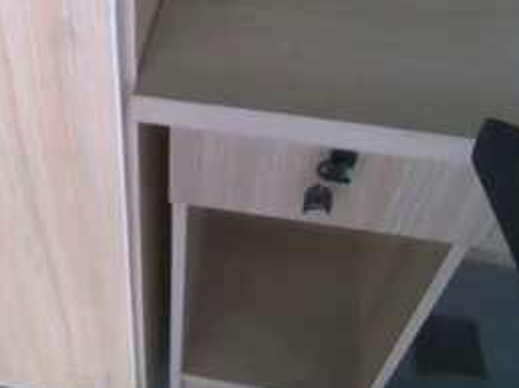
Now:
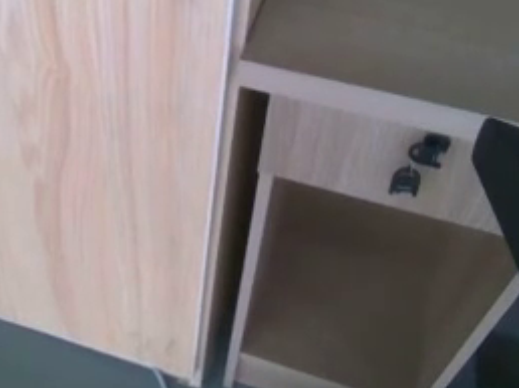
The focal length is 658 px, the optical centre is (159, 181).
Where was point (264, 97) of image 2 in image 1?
[164, 130]
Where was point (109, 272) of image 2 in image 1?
[34, 316]
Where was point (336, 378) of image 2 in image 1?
[280, 387]
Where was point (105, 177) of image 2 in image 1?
[13, 224]
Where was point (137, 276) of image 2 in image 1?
[63, 317]
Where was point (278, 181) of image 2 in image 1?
[192, 210]
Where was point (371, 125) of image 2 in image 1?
[276, 147]
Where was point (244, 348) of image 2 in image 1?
[185, 371]
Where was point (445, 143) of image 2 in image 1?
[352, 159]
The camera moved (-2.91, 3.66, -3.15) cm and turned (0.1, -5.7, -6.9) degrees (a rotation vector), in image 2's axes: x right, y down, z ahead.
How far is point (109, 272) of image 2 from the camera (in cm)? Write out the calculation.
Match in image 1: (34, 316)
Lens distortion: small
Corrected for the turn = (34, 316) rotated by (-0.1, 5.7, 6.9) degrees = (86, 303)
Parallax in y = 303 − 272 = 31 px
Pixels from centre = 303 − 181 = 122 px
Depth = (focal length × move down − pixels from centre × move ahead) / parallax = (658 × 3.66 − 122 × (-3.15)) / 31 = (2408.28 − (-384.3)) / 31 = 2792.58 / 31 = 90.1 cm
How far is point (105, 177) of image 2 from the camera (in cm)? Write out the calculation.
Match in image 1: (13, 224)
Lens distortion: small
Corrected for the turn = (13, 224) rotated by (-0.1, 5.7, 6.9) degrees = (76, 211)
Parallax in y = 211 − 177 = 34 px
Pixels from centre = 211 − 181 = 30 px
Depth = (focal length × move down − pixels from centre × move ahead) / parallax = (658 × 3.66 − 30 × (-3.15)) / 34 = (2408.28 − (-94.5)) / 34 = 2502.78 / 34 = 73.6 cm
